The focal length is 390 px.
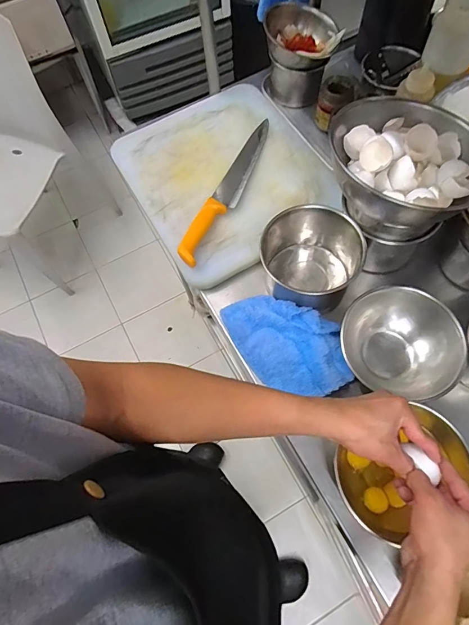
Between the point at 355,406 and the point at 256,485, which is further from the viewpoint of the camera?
the point at 256,485

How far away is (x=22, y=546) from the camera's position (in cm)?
18.0

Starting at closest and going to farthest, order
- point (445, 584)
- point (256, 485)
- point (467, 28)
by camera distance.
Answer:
point (445, 584)
point (467, 28)
point (256, 485)

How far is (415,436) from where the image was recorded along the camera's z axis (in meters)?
0.422

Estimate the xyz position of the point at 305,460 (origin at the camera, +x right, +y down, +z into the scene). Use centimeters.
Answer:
(10.4, 21.7, 56.6)

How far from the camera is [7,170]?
4.435 feet

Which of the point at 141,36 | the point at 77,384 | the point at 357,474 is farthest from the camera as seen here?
the point at 141,36

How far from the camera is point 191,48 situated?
5.138ft

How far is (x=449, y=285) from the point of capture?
2.258ft

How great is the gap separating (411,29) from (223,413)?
2.786ft

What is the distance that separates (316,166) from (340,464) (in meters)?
0.532

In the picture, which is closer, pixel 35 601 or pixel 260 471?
pixel 35 601

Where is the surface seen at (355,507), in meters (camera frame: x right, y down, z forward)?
(0.157, 0.253, 0.503)

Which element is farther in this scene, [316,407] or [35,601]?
[316,407]

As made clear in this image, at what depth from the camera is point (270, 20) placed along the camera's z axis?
0.746 meters

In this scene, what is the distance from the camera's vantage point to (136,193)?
0.732 metres

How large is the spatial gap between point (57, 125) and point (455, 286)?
175.5 cm

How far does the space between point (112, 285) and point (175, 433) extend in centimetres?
136.0

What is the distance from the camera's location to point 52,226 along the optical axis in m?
1.794

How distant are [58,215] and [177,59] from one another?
33.89 inches

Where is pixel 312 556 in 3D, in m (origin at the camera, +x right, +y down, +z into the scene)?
(0.241, 0.756, 1.197)

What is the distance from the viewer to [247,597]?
13.89 inches

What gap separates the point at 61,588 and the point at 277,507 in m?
1.211
